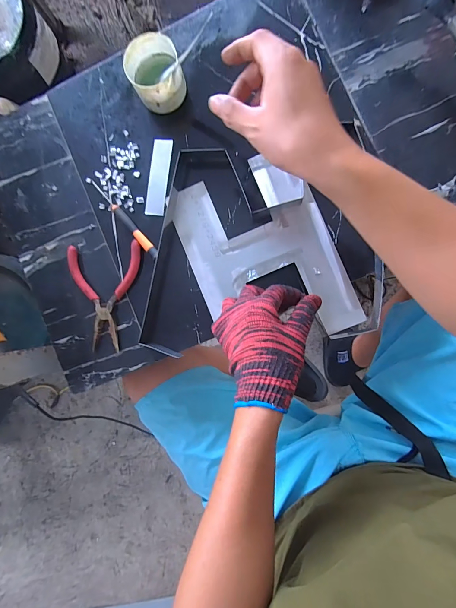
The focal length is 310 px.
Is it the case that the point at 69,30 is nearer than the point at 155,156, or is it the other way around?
the point at 155,156

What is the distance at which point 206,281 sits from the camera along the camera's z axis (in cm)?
41.0

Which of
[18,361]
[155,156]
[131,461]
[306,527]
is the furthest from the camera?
[131,461]

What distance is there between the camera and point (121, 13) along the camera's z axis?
3.482 ft

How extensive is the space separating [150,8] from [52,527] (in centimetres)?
166.0

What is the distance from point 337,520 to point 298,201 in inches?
14.95

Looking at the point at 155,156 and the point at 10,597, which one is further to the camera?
the point at 10,597

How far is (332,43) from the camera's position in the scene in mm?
397

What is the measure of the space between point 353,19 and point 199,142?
0.246 meters

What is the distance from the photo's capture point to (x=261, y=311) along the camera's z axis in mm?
330

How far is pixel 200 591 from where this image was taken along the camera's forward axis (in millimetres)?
277

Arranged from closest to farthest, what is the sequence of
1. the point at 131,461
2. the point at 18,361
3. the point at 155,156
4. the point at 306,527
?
the point at 306,527, the point at 155,156, the point at 18,361, the point at 131,461

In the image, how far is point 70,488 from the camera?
1.044 metres

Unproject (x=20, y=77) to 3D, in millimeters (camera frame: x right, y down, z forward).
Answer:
(-561, -615, 842)

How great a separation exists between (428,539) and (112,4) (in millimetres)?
1563

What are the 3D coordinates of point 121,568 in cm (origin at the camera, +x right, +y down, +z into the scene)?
(-34.8, 86.3, 101.2)

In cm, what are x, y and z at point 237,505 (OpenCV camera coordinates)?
(0.9, 18.9, 29.0)

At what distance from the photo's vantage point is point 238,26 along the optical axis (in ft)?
1.353

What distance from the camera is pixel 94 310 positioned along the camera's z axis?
42.5cm

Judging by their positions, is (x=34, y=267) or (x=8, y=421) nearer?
(x=34, y=267)

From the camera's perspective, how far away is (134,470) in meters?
1.026

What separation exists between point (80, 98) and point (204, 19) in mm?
201

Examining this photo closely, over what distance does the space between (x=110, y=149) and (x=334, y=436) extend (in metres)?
0.512
